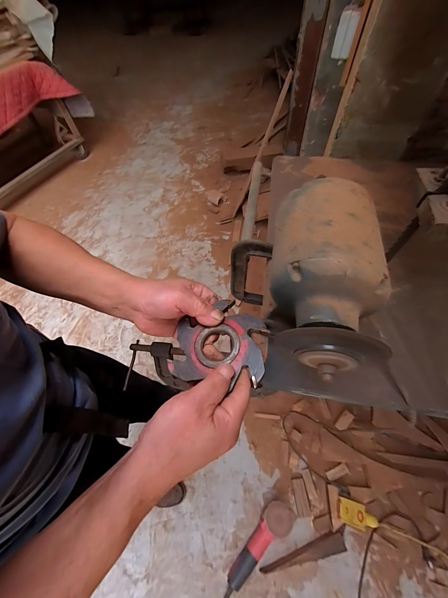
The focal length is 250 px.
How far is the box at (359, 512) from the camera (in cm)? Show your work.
Endpoints: (337, 508), (378, 525)
True span ≈ 15.3 cm
Span in the image = √((378 − 337)² + (525 − 508)²) = 44 px
Distance from the camera = focal length × true span / span in the image = 250 × 15.3 / 44 = 86.9 cm
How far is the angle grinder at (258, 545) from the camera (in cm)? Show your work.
Endpoints: (286, 504), (235, 592)
True span ≈ 35.0 cm
Span in the image = √((286 − 235)² + (592 − 504)²) = 102 px
Distance from the camera = focal length × true span / span in the image = 250 × 35.0 / 102 = 85.8 cm
